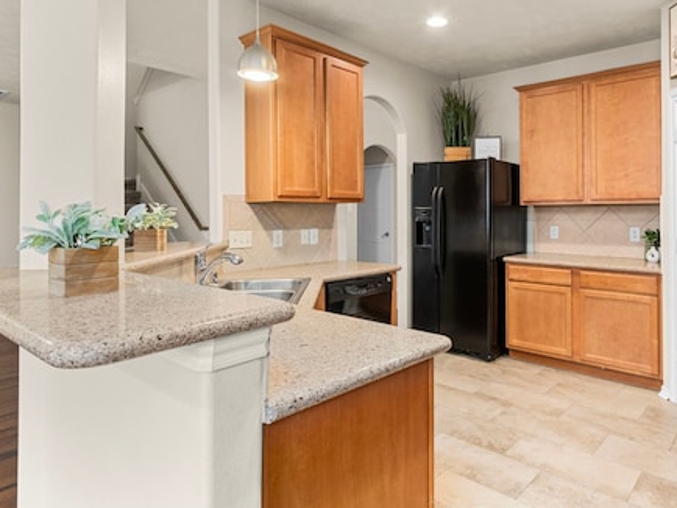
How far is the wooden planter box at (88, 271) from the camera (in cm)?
106.8
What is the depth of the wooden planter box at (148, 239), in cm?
241.2
